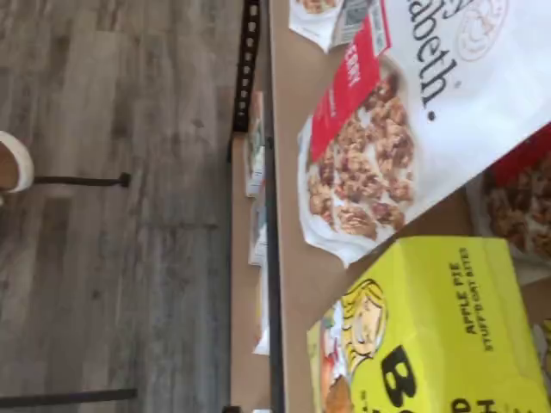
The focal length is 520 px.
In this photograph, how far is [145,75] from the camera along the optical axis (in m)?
1.35

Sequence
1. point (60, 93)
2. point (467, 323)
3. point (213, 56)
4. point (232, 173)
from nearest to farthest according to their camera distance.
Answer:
point (467, 323) < point (232, 173) < point (60, 93) < point (213, 56)

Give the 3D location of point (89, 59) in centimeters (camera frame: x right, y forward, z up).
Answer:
(-49.8, 134.8, 40.3)

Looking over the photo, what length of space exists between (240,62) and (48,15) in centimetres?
72.0

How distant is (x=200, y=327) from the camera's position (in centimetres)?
105.9

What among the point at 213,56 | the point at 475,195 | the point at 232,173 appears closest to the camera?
the point at 475,195

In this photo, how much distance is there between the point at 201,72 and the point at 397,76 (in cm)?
118.3

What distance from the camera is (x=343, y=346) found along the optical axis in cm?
26.5

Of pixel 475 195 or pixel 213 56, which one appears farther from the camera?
pixel 213 56

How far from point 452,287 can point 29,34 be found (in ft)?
4.78

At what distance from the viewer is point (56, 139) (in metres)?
1.22

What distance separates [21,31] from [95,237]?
647mm

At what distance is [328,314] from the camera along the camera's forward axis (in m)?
0.30

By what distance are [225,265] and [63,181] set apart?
0.41 metres

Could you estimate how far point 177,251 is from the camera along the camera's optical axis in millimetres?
1129

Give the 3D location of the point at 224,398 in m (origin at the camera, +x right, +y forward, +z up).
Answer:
(-0.113, 1.003, -0.352)

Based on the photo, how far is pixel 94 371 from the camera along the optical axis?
0.99 metres

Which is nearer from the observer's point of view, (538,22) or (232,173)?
(538,22)

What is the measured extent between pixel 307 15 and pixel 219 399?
774 mm

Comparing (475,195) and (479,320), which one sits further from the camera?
(475,195)

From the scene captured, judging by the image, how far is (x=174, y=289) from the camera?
1089mm

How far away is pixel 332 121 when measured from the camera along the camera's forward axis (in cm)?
32.7

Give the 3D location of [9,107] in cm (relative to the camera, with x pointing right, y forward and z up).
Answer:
(-65.2, 124.7, 25.8)
